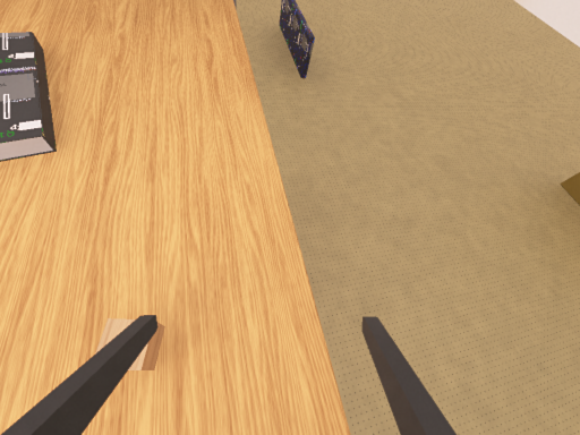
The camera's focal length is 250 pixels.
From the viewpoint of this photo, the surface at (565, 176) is 157.8 cm away.
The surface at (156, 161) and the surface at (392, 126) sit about 153.1 cm from each other.
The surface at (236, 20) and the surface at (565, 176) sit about 211.3 cm from each other.
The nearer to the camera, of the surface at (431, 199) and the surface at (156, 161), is the surface at (156, 161).
